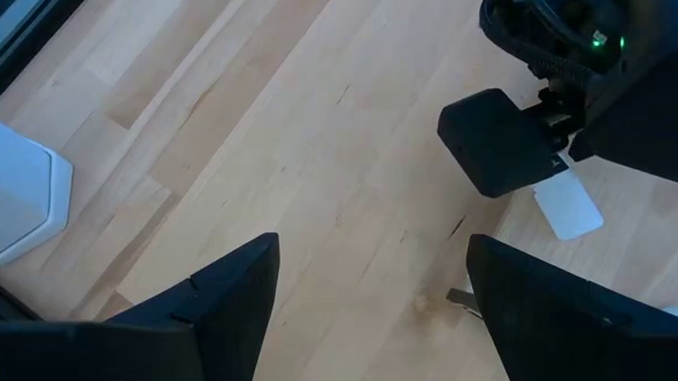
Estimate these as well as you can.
Give me the depth of the spot at pixel x=310, y=191. Give it in m.
0.362 m

How far is the spot at pixel x=555, y=205 away from the spot at pixel x=425, y=325, in m?
0.148 m

Seen from the camera, which is farther off, the spot at pixel x=20, y=201 or the spot at pixel x=511, y=339?
the spot at pixel x=20, y=201

Estimate how far from the lens the spot at pixel x=91, y=161 is. Give it in m.
0.377 m

Along the viewing direction, how far away is the spot at pixel x=425, y=325, in m?
0.330 m

The spot at pixel x=555, y=205 is how far from the camera, in m?
0.282 m

